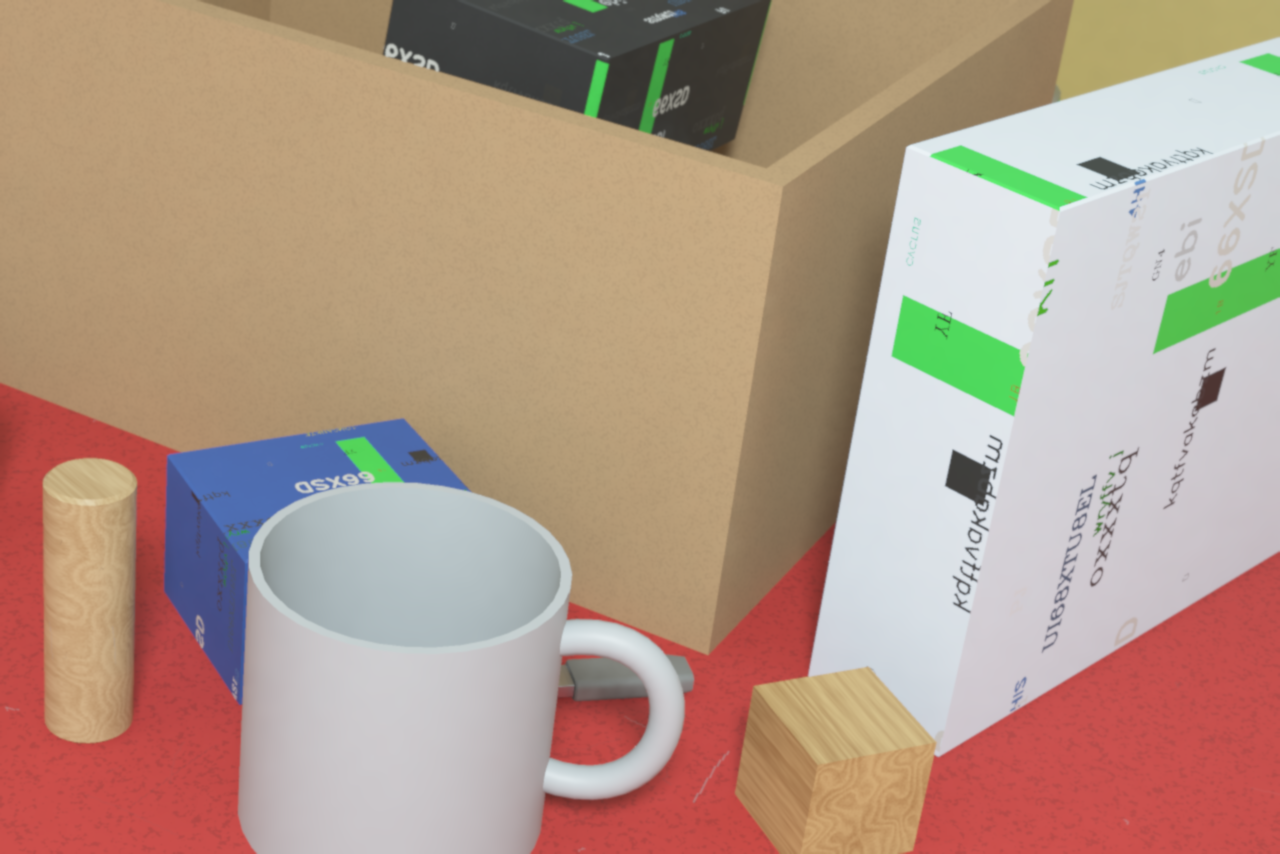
how far away is the block at pixel [834, 765] from the camera in this shot -> 638mm.
Depth reading at point [1123, 672]? -> 772mm.
Who is nearer to the camera, point [808, 615] or the cylinder at pixel [89, 599]? -> The cylinder at pixel [89, 599].
Tell me: point [345, 523] or point [355, 299], which is nearer the camera? -> Point [345, 523].
Out of point [979, 423] and point [226, 0], which one is the farther away? -> Point [226, 0].
